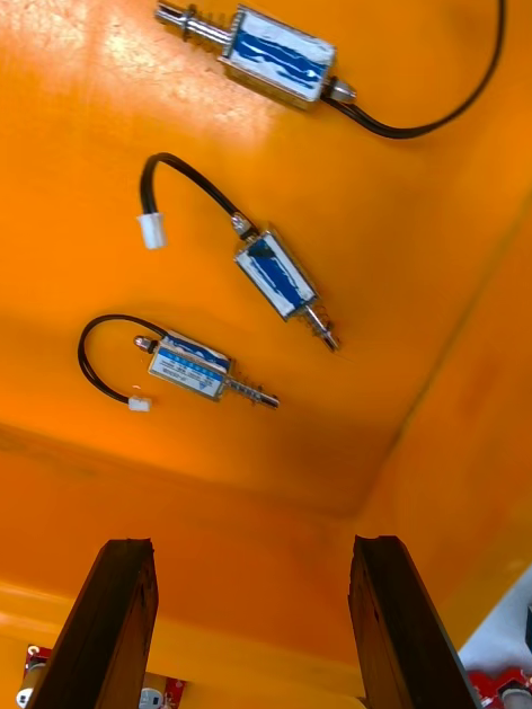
Q1. Straight-line distance, the surface at x=454, y=264 to the surface at x=396, y=117?
(a) 1 in
(b) 2 in
A1. (b) 2 in

Q2. Which is closer to where the photo was taken from, the surface at x=489, y=41 or the surface at x=40, y=286?
(a) the surface at x=489, y=41
(b) the surface at x=40, y=286
A2. (a) the surface at x=489, y=41

Q3. how far away is the surface at x=454, y=264 from the camera in this shot
(a) 2 in
(b) 4 in
(c) 11 in
(d) 6 in
A3. (d) 6 in

Q4. Compared to the surface at x=396, y=117, how much farther from the lens is the surface at x=27, y=299?
(a) 2 in
(b) 1 in
(c) 5 in
A4. (b) 1 in

Q5. Quick one: depth of the surface at x=90, y=501?
(a) 19 in
(b) 11 in
(c) 7 in
A5. (c) 7 in

Q6. Estimate how far from the lens the surface at x=111, y=304 is.
(a) 12 in
(b) 7 in
A6. (b) 7 in

